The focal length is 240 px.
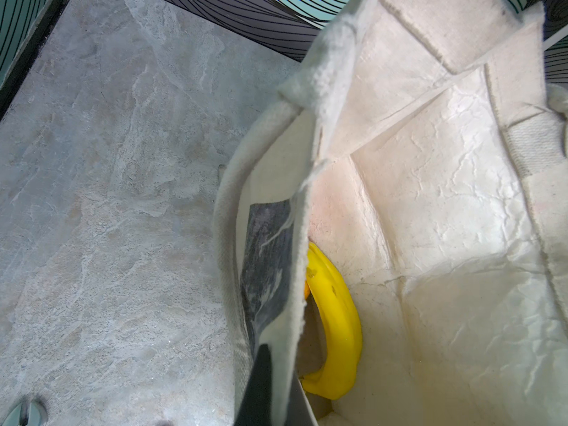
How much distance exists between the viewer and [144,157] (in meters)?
0.31

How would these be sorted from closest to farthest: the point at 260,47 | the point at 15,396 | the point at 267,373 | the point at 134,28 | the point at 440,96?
the point at 267,373
the point at 440,96
the point at 15,396
the point at 134,28
the point at 260,47

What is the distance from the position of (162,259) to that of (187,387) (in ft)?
0.46

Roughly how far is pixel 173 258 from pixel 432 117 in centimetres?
29.6

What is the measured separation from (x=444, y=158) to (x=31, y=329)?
416 mm

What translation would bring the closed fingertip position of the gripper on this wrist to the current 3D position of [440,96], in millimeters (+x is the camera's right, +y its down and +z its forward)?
(116, -129, 83)

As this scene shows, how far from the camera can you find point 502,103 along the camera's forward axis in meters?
0.17

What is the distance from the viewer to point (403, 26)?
0.11 metres

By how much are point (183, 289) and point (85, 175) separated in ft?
0.58

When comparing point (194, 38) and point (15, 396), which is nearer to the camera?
point (15, 396)

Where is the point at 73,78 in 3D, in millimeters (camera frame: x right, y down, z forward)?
(-280, -167, 301)

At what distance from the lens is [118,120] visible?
0.31 metres

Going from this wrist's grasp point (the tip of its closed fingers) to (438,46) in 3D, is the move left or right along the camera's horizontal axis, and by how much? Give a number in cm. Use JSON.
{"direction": "right", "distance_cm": 8.3}

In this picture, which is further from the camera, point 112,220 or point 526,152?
point 112,220

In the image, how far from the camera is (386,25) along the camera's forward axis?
111 millimetres

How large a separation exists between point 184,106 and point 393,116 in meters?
0.30

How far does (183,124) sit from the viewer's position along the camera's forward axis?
0.34 meters

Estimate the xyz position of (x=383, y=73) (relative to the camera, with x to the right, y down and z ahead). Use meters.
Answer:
(0.052, -0.070, 0.132)

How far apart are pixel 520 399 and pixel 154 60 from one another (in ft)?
1.76

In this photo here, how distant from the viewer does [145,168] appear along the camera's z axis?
0.30 metres

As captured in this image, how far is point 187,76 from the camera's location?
14.51 inches

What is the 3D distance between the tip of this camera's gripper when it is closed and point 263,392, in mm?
27

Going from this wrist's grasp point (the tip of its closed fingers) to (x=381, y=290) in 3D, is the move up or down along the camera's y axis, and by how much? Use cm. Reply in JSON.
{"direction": "down", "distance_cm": 3.1}

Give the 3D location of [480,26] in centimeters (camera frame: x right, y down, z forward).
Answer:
(9.4, -8.4, 12.3)

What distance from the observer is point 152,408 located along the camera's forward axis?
0.24 metres

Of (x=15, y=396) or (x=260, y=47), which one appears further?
(x=260, y=47)

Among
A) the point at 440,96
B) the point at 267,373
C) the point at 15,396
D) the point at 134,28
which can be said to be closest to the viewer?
the point at 267,373
